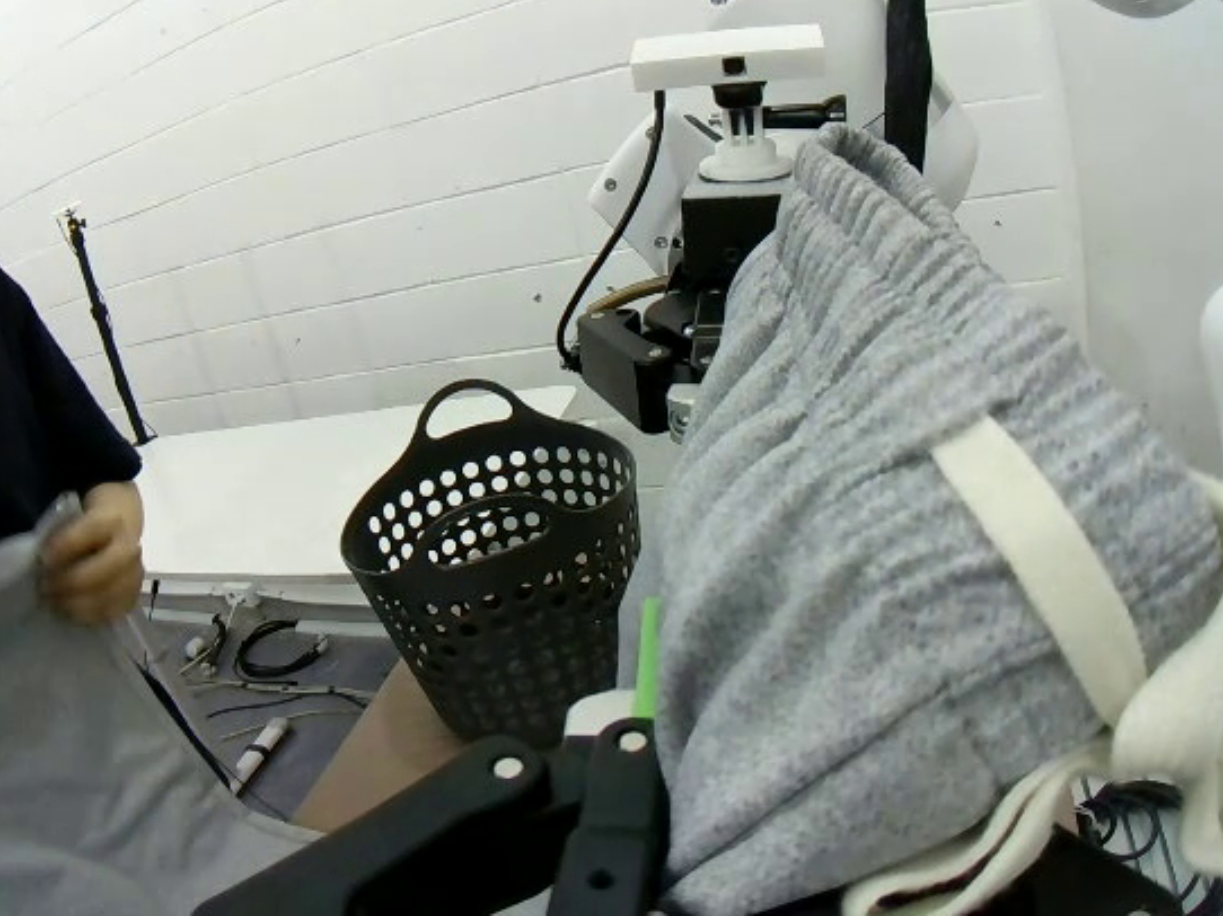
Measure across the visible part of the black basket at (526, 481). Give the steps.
Actual size ~ 25.7 cm
Opposite edges: (433, 705), (563, 422)
Size in pixels = sqrt((563 - 433)**2 + (705 - 422)**2) = 311 px
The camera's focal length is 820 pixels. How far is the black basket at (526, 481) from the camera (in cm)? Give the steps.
Depth = focal length * actual size / size in pixels = 820 * 25.7 / 311 = 67.8 cm
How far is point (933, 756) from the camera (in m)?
0.068
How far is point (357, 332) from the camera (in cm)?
190.0
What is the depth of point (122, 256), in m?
2.012
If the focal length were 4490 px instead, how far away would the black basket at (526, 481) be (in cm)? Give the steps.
Depth = focal length * actual size / size in pixels = 4490 * 25.7 / 311 = 371.0 cm
